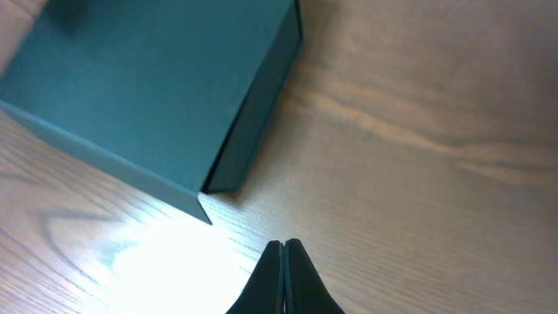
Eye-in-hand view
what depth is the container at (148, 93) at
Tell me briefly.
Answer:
The container at (148, 93) lies at roughly 23 centimetres from the camera.
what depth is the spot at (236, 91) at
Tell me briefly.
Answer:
The spot at (236, 91) lies at roughly 22 centimetres from the camera.
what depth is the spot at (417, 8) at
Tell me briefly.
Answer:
The spot at (417, 8) lies at roughly 30 centimetres from the camera.
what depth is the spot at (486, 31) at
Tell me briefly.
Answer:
The spot at (486, 31) lies at roughly 28 centimetres from the camera.
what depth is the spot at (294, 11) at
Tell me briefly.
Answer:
The spot at (294, 11) lies at roughly 24 centimetres from the camera.
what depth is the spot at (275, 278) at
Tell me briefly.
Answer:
The spot at (275, 278) lies at roughly 7 centimetres from the camera.
